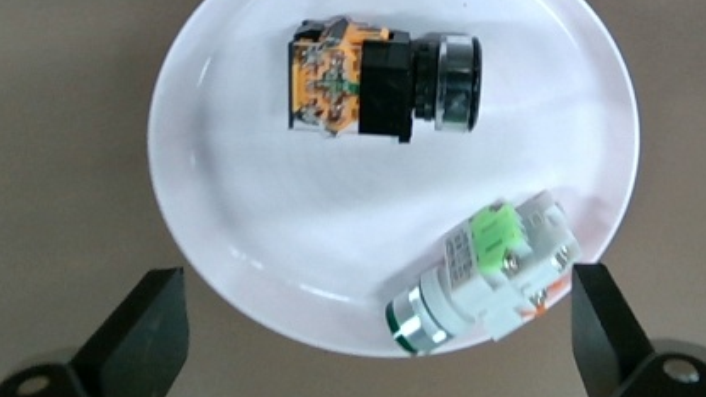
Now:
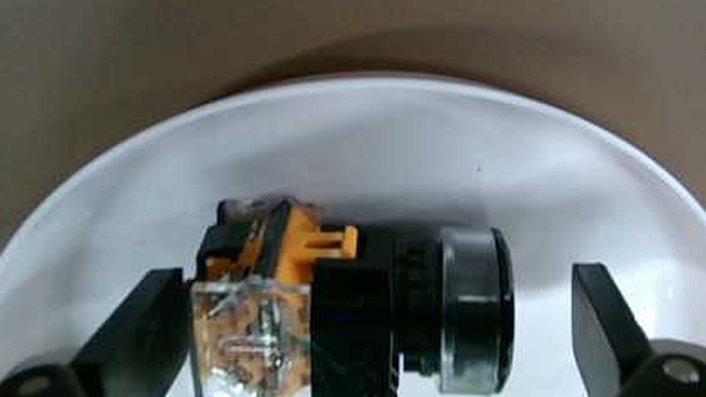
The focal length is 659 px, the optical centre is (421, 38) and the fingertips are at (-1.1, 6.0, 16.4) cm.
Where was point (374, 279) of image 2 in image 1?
[398, 49]
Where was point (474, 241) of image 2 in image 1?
[460, 44]
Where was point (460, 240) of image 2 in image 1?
[451, 42]
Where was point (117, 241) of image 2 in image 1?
[240, 47]
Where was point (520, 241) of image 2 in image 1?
[490, 55]
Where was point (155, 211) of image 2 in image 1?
[263, 26]
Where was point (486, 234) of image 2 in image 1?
[467, 40]
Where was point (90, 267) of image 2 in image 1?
[222, 66]
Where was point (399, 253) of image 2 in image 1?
[414, 48]
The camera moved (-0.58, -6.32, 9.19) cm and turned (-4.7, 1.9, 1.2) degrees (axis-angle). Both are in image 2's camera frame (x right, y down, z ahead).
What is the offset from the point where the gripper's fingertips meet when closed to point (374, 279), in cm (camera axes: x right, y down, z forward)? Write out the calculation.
Match in image 1: (398, 49)
Lens distortion: small
Corrected for the turn = (398, 49) rotated by (4.7, -1.9, -1.2) degrees = (376, -4)
Disparity in y = -4 − 279 = -283 px
Pixels from centre = -4 − 38 = -42 px
Depth = (focal length × move down − pixels from centre × move ahead) ÷ disparity = (659 × (-6.32) − (-42) × 9.19) ÷ (-283) = (-4164.88 − (-385.98)) ÷ (-283) = -3778.9 ÷ (-283) = 13.4 cm
Right of the camera = (x − centre x) × depth ÷ focal length = (374 − 421) × 13.4 ÷ 659 = -1.0 cm
Down from the camera = (y − centre y) × depth ÷ focal length = (279 − 38) × 13.4 ÷ 659 = 4.9 cm
Offset = (right, down, depth) − fingertips = (-1.0, 4.9, 13.4) − (-1.1, 6.0, 16.4) = (0.1, -1.1, -3.0) cm
If I closed now, would that point be between the fingertips? maybe
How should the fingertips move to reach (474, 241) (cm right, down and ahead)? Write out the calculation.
Match in image 1: (460, 44)
Lens distortion: small
Corrected for the turn = (460, 44) rotated by (4.7, -1.9, -1.2) degrees = (438, -11)
Disparity in y = -11 − 241 = -252 px
Pixels from centre = -11 − 38 = -49 px
Depth = (focal length × move down − pixels from centre × move ahead) ÷ disparity = (659 × (-6.32) − (-49) × 9.19) ÷ (-252) = (-4164.88 − (-450.31)) ÷ (-252) = -3714.57 ÷ (-252) = 14.7 cm
Right of the camera = (x − centre x) × depth ÷ focal length = (474 − 421) × 14.7 ÷ 659 = 1.2 cm
Down from the camera = (y − centre y) × depth ÷ focal length = (241 − 38) × 14.7 ÷ 659 = 4.5 cm
Offset = (right, down, depth) − fingertips = (1.2, 4.5, 14.7) − (-1.1, 6.0, 16.4) = (2.3, -1.5, -1.7) cm
If I closed now, would that point be between the fingertips? maybe
